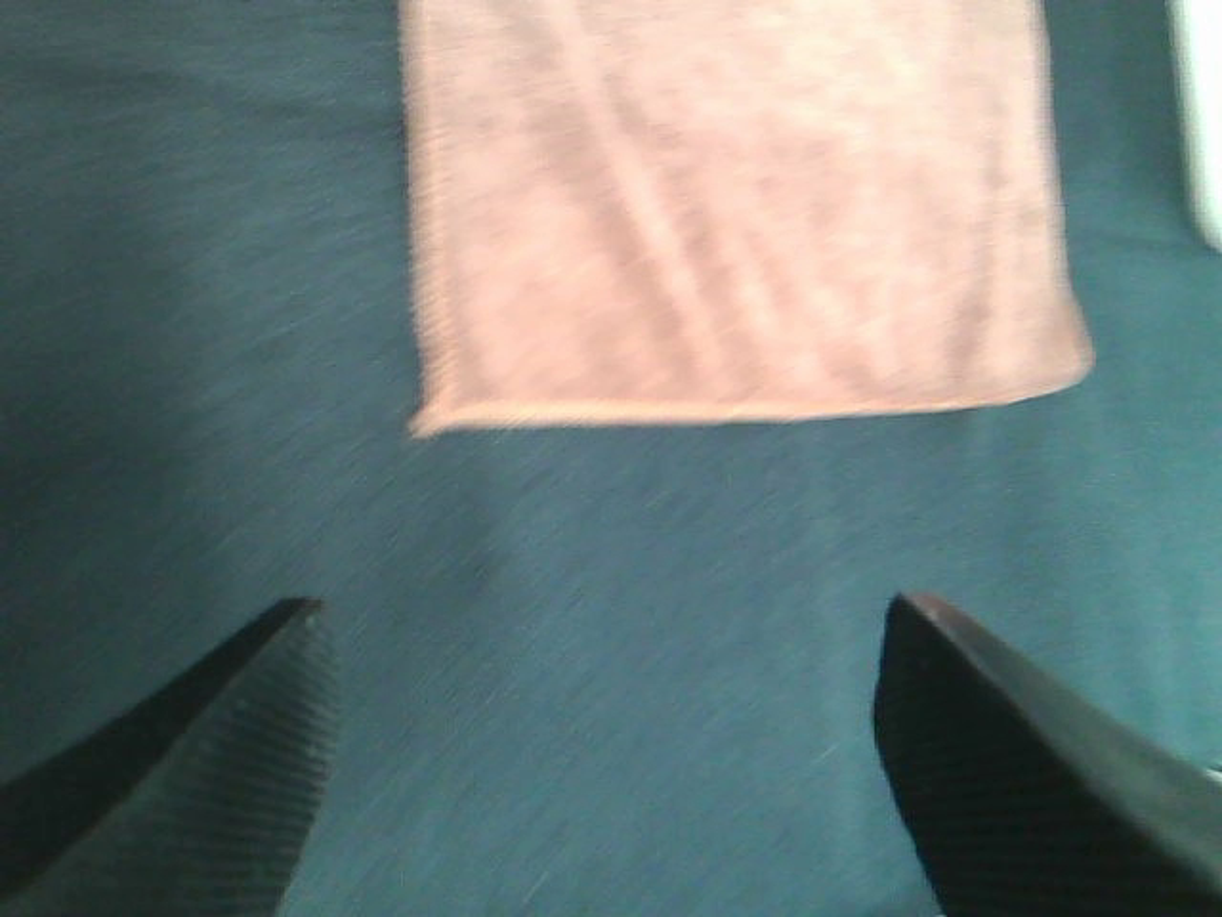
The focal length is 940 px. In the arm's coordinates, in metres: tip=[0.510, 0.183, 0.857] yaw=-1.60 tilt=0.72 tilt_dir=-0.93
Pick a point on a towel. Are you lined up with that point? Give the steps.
Towel: at (736, 201)
Spot straight below the gripper: (291, 570)
Error right in the image ≈ 0.152 m
Error up in the image ≈ 0.119 m
Image right, in the arm's axes = (cos(yaw), sin(yaw)) = (cos(-1.60), sin(-1.60)) = (-0.029, -1.000)
Image up, in the arm's axes = (-sin(yaw), cos(yaw)) = (1.000, -0.029)
Move = error right · image right + error up · image up = 0.152 · (-0.029, -1.000) + 0.119 · (1.000, -0.029) = (0.115, -0.155) m
New position = tip + move = (0.510, 0.183) + (0.115, -0.155) = (0.625, 0.028) m
Distance to move = √(0.115² + (-0.155)²) = 0.193 m
Lined up (within 0.02 m)? 0.193 ≥ 0.02, so no
